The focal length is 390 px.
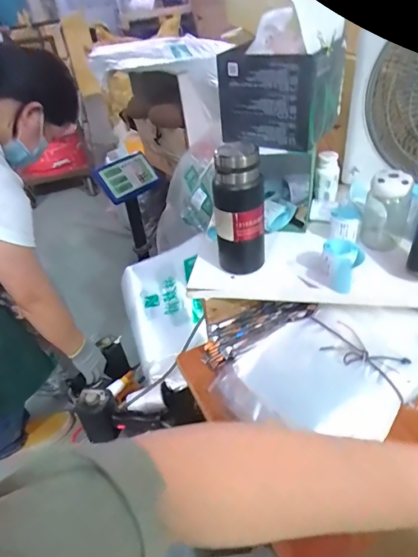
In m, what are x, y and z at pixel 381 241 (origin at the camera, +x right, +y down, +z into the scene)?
(0.319, -0.068, 0.717)

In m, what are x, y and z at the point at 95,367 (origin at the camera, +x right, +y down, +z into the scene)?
(-0.309, 0.244, 1.058)

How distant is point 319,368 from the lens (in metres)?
0.59

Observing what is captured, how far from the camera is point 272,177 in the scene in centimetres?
81.5

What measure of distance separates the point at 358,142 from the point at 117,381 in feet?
2.89

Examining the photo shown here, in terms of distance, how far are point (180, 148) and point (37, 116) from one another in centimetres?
71.3

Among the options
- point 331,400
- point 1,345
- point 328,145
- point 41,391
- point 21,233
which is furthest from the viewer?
point 328,145

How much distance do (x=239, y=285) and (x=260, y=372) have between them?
0.522 ft

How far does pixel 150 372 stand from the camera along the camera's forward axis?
959 millimetres

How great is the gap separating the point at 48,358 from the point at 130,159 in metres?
0.82

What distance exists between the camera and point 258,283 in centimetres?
68.5

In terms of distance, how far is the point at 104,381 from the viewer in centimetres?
116.0

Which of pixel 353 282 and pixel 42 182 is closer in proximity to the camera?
pixel 353 282

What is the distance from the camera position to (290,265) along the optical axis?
0.68 m

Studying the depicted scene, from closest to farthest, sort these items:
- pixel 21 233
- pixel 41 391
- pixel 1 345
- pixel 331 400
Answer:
pixel 331 400
pixel 1 345
pixel 21 233
pixel 41 391

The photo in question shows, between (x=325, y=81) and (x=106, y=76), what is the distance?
968 millimetres

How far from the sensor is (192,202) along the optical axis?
54.22 inches

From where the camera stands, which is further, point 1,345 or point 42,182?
point 42,182

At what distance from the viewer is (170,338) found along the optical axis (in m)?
1.04

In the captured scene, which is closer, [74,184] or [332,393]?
[332,393]

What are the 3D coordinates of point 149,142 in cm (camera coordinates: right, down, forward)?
(-24.2, -55.8, 158.9)

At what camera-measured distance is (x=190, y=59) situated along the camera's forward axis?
124.1 cm

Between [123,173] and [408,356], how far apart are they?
1.23 m
